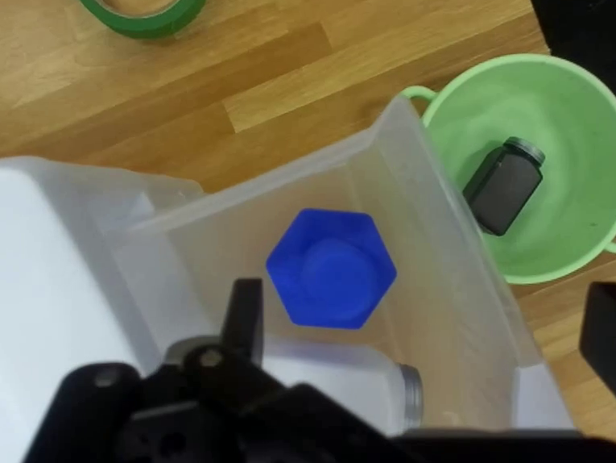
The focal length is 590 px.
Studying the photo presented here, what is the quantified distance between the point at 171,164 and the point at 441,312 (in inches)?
11.70

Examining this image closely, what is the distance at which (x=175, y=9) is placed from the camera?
423mm

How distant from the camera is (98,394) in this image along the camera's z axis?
0.337 feet

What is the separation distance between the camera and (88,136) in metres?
0.454

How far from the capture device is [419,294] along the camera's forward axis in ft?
0.735

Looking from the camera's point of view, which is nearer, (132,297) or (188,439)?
(188,439)

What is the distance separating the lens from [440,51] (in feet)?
1.490

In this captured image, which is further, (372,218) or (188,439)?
(372,218)

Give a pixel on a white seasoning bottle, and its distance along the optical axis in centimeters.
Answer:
(339, 375), 19.7 centimeters

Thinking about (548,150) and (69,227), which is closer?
(69,227)

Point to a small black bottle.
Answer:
[502,187]

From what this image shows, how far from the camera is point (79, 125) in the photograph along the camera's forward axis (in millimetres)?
453

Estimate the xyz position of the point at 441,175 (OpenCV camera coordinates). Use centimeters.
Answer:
(3.8, -1.6, 16.6)

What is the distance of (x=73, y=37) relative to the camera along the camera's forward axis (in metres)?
0.449

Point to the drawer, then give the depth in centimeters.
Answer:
[464,332], 20.3 centimeters

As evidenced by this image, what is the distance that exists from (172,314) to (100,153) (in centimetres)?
29.6

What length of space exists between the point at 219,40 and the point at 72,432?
40.0cm

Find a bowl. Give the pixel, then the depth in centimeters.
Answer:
(581,177), 44.9 centimeters

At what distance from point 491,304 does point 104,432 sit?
11.6cm

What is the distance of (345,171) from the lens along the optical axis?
23.4 centimetres

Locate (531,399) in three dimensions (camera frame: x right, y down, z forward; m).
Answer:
(0.064, 0.048, 0.169)
